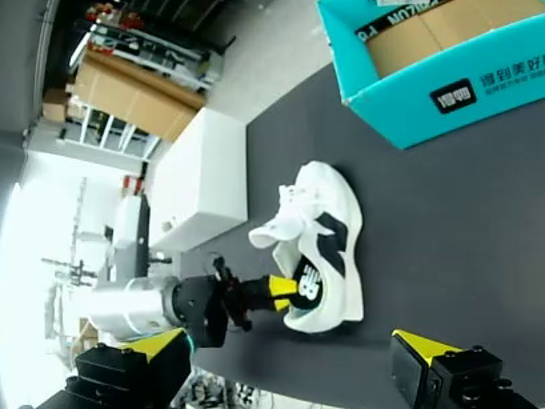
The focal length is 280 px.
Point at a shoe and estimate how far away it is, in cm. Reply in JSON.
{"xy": [313, 228], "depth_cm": 41.6}
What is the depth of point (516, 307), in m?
0.26
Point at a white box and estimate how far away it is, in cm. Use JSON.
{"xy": [199, 200], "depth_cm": 60.0}
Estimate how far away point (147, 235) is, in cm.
166.5
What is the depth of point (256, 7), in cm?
285.1
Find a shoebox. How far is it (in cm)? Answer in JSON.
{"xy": [468, 27], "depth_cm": 31.7}
